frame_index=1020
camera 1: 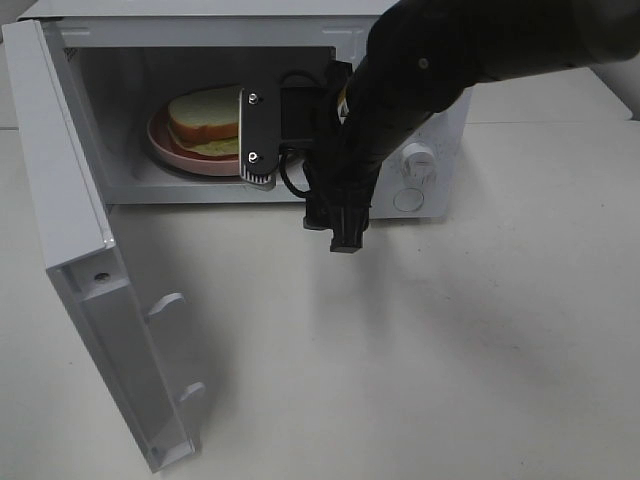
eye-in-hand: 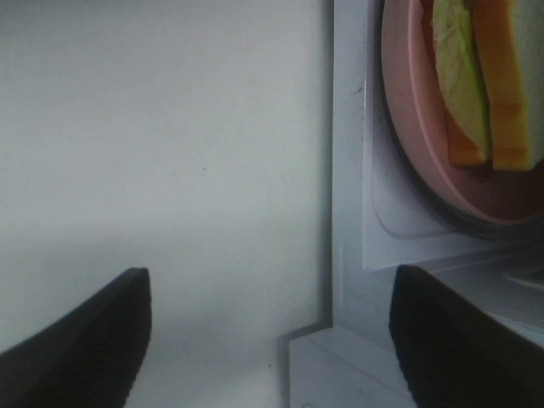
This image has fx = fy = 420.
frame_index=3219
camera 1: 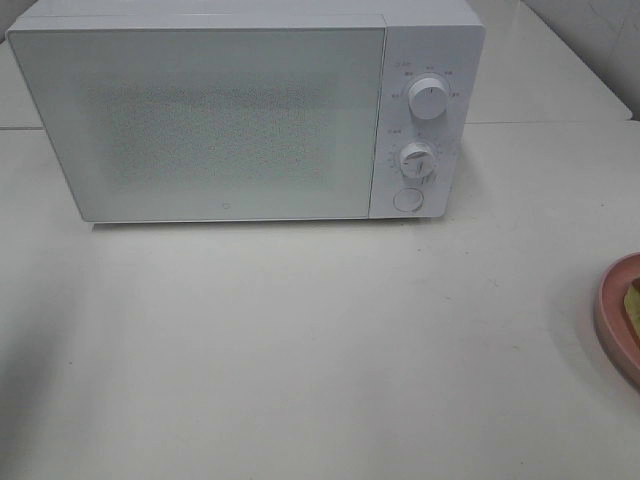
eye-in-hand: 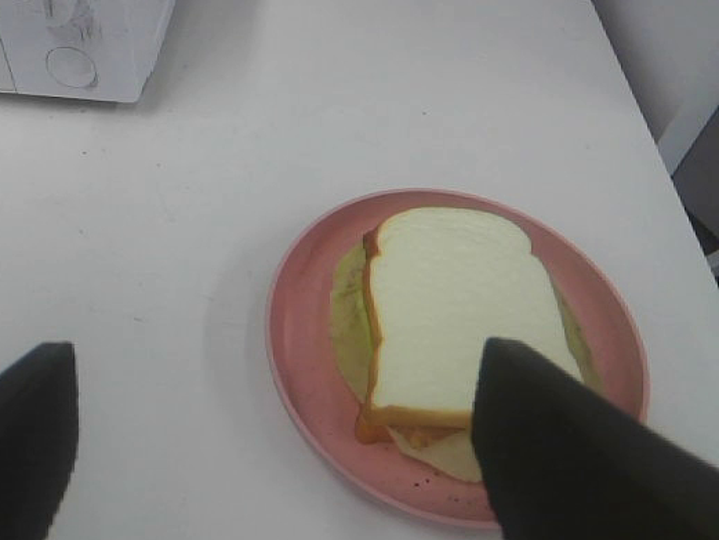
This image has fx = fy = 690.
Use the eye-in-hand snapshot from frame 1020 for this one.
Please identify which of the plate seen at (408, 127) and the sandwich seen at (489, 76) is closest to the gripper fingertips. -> plate
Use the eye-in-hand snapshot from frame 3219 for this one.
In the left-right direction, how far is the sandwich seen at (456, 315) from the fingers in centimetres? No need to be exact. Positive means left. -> -10
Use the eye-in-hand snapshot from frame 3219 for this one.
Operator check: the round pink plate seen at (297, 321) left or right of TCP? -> right
